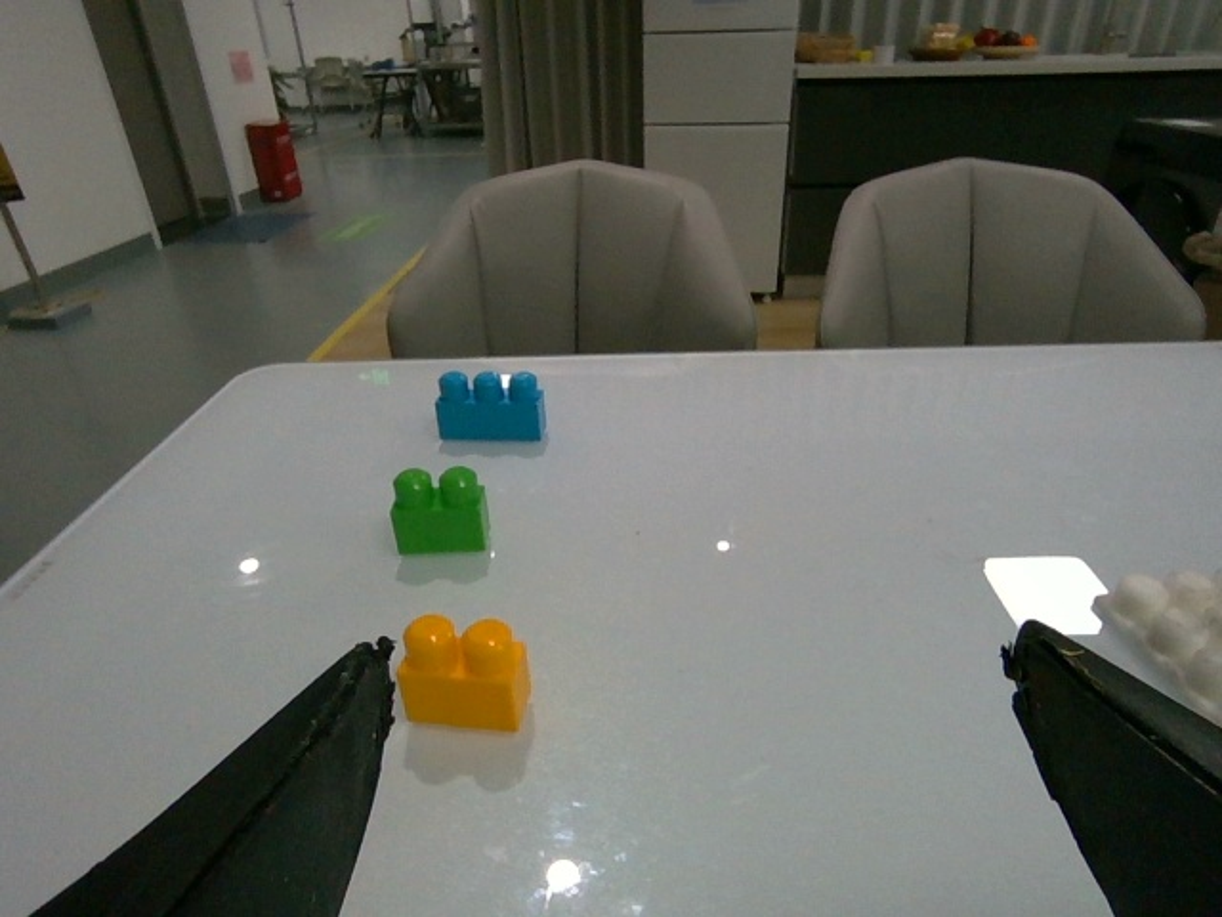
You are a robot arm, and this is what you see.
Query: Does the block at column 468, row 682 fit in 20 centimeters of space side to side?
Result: yep
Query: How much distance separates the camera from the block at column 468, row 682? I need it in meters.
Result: 0.391 meters
